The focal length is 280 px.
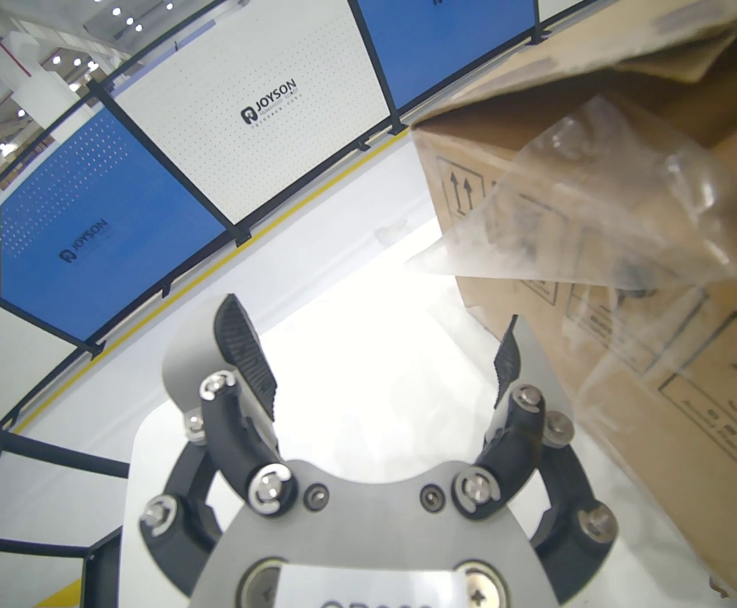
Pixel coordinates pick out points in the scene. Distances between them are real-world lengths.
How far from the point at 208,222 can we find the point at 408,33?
1.940m

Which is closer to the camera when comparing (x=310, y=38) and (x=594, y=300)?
(x=594, y=300)

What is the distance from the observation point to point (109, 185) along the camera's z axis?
156.3cm

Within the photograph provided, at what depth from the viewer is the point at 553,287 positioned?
10.7 centimetres

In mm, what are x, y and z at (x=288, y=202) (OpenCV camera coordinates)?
(-700, -815, 2190)

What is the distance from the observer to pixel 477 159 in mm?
101

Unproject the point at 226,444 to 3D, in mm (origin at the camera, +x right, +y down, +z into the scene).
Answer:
(-36, 34, 65)

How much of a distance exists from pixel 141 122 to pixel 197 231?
714 mm

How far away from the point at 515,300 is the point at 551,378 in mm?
61

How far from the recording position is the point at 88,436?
1.458 m

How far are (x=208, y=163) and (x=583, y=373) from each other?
2239 millimetres

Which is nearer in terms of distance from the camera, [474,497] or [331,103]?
[474,497]

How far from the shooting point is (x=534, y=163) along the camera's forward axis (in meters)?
0.081

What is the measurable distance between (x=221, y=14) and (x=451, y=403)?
224.2cm

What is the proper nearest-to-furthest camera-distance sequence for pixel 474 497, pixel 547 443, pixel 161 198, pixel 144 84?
1. pixel 474 497
2. pixel 547 443
3. pixel 144 84
4. pixel 161 198

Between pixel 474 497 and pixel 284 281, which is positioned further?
pixel 284 281

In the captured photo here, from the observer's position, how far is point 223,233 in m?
2.062

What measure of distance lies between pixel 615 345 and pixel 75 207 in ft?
8.114

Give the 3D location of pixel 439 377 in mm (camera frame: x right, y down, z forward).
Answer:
(52, 60, 226)

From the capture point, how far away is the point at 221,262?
2059 millimetres

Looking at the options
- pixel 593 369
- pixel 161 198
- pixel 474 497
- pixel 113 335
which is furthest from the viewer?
pixel 113 335

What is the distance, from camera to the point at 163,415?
0.336 m

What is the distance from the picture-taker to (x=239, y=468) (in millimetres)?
62
